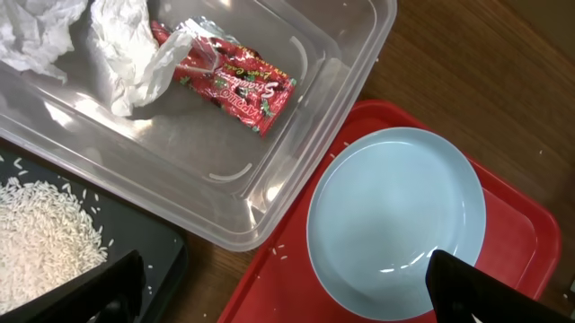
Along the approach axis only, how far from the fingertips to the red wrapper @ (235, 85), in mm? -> I'd say 169 millimeters.
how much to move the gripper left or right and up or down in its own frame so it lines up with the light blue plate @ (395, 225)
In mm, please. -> Aligning the claw with the light blue plate @ (395, 225) in the gripper's own frame takes 109 millimeters to the right and 115 millimeters down.
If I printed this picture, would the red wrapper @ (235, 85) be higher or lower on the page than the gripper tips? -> The red wrapper @ (235, 85) is higher in the picture.
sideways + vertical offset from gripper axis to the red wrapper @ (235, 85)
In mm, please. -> 42 millimeters to the left and 24 millimeters up to line up with the red wrapper @ (235, 85).
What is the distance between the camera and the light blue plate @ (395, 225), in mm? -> It's about 294 millimeters away.
